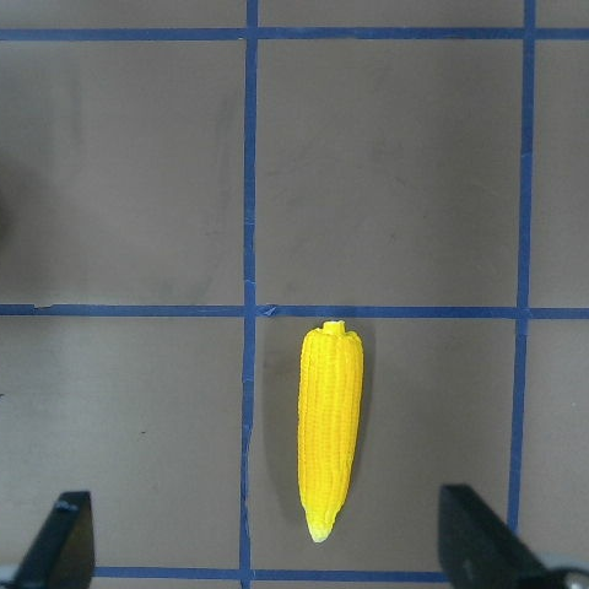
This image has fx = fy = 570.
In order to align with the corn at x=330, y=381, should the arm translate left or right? right
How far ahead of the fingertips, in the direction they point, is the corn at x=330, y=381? about 29.4 cm
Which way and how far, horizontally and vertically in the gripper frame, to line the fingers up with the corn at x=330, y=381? 7.4 cm to the right / 4.1 cm down
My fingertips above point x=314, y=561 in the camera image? yes
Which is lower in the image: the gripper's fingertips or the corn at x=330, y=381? the gripper's fingertips
